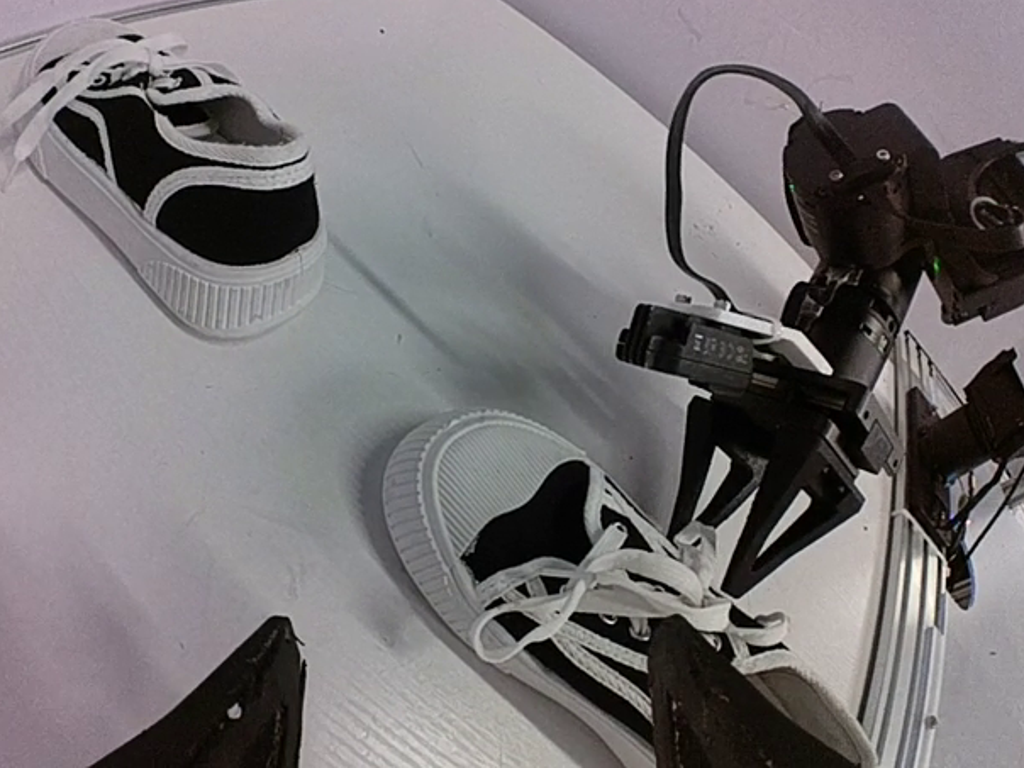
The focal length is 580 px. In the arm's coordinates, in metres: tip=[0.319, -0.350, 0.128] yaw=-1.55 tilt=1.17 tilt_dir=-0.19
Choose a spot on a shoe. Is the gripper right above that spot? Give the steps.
Shoe: pixel (151, 139)
Where the gripper would land: (337, 688)
Error right in the picture ≈ -0.122 m
Error up in the picture ≈ 0.168 m
Picture right, in the arm's axes = (cos(yaw), sin(yaw)) = (cos(-1.55), sin(-1.55)) = (0.021, -1.000)
Picture up, in the arm's axes = (-sin(yaw), cos(yaw)) = (1.000, 0.021)
Move = error right × picture right + error up × picture up = -0.122 × (0.021, -1.000) + 0.168 × (1.000, 0.021) = (0.165, 0.126) m
New position = tip + move = (0.319, -0.350) + (0.165, 0.126) = (0.484, -0.224) m
Distance to move = √(0.165² + 0.126²) = 0.208 m
Lined up (within 0.02 m)? 0.208 ≥ 0.02, so no
